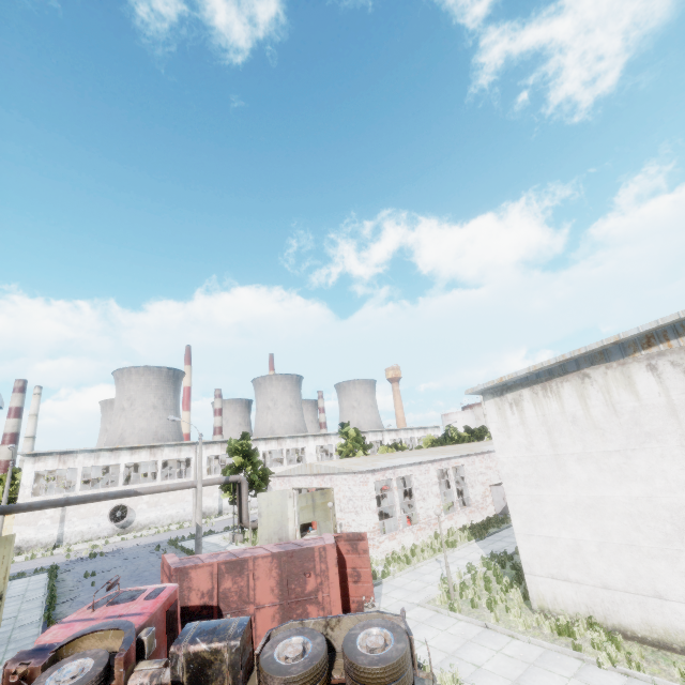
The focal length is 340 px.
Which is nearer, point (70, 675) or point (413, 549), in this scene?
point (70, 675)

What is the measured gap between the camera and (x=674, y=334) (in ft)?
32.9

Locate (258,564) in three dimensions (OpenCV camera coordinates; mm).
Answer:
(-2900, 7665, 11820)

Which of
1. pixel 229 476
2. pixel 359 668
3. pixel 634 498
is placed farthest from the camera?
pixel 229 476

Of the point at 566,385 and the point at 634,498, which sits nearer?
the point at 634,498

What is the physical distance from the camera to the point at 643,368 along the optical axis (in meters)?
10.5

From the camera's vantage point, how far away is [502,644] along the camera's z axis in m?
10.6

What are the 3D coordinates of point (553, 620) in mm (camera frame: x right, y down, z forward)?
(6832, 8977, 11070)

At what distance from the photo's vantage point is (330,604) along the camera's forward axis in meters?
11.7

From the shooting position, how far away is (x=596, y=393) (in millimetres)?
11367

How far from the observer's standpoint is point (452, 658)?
10.2 metres

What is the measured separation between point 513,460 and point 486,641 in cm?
584

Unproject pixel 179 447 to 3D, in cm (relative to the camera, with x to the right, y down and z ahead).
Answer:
(-2189, 1414, 4594)

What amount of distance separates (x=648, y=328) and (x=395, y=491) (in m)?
17.1

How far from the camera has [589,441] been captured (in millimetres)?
11391

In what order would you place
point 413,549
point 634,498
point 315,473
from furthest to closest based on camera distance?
1. point 315,473
2. point 413,549
3. point 634,498

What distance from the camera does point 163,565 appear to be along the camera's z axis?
13406mm

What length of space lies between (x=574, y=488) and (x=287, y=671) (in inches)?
411

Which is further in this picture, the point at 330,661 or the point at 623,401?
the point at 623,401

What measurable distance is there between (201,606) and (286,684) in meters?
7.04

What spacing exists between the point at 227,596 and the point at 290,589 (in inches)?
82.0

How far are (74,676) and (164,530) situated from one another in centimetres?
3866

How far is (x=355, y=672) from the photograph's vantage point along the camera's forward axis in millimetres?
6031
